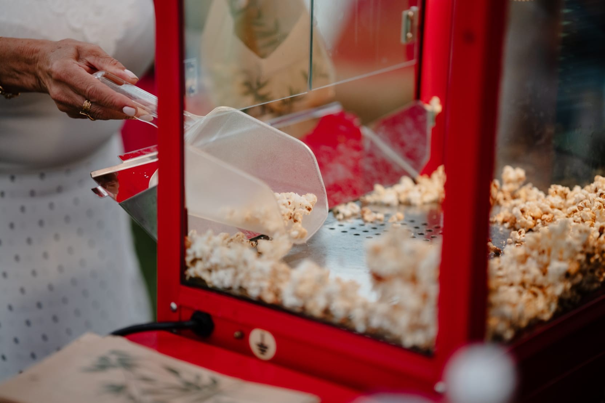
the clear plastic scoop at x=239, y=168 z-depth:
93.5 cm.
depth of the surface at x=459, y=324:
72.4 cm.
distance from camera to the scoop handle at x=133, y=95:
97.2 cm.
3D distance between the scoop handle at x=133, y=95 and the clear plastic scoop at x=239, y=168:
14.7 cm.
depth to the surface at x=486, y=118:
69.7 cm.
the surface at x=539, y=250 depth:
85.0 cm.
